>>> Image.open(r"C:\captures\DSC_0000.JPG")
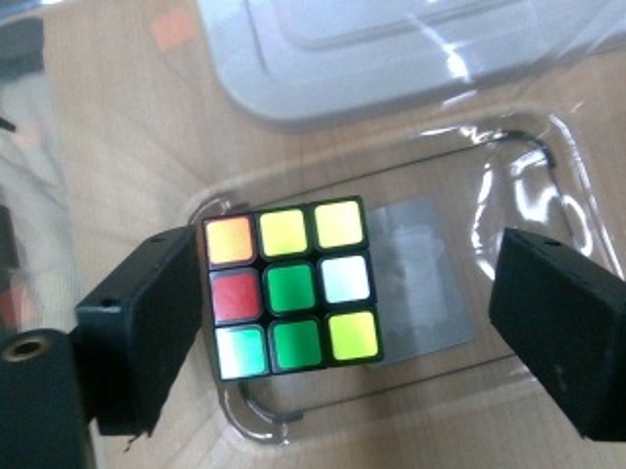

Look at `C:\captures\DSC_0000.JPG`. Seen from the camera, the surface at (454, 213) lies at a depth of 20.5 centimeters.
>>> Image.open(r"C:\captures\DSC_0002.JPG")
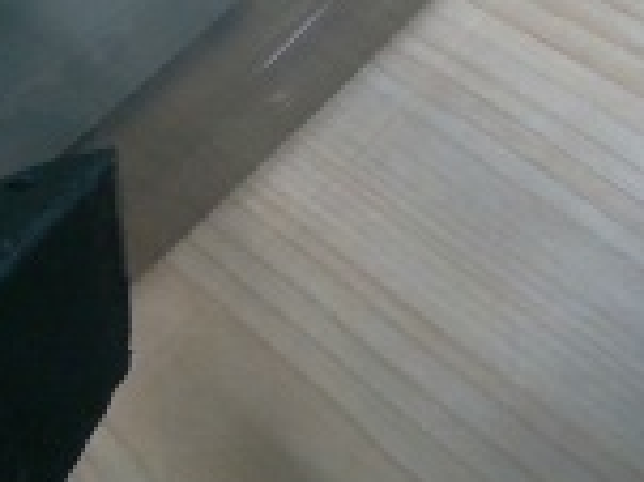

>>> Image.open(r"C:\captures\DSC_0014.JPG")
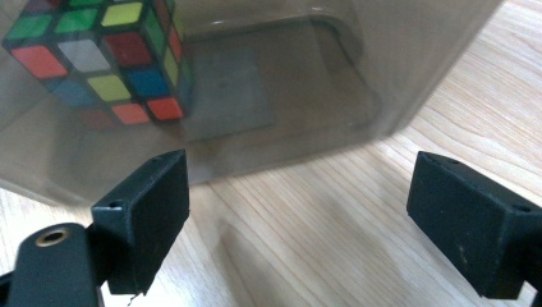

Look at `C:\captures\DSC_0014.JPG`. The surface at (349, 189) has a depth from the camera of 12.9 centimeters.
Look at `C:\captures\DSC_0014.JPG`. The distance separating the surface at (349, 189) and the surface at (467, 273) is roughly 6.2 centimeters.
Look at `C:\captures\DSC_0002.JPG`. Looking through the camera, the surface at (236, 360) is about 12.7 centimeters away.
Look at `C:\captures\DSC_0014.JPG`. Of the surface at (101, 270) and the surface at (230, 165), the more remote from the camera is the surface at (230, 165).
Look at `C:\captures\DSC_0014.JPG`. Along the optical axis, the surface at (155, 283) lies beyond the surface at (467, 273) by 4.0 centimeters.
